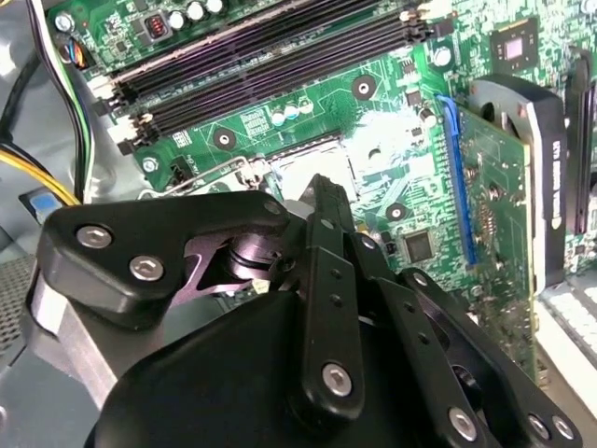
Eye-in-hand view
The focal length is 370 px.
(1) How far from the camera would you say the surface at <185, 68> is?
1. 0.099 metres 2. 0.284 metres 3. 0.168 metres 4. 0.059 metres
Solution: 3.
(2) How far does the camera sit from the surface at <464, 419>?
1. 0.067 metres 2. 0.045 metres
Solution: 1.
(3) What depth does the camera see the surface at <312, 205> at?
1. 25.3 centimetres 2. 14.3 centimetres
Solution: 2.
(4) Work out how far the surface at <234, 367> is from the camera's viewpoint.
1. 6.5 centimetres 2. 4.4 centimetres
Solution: 1.
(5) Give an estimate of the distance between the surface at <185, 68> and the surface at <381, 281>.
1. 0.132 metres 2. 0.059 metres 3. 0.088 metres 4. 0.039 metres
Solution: 1.
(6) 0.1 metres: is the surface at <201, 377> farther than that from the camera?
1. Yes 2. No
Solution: 2.
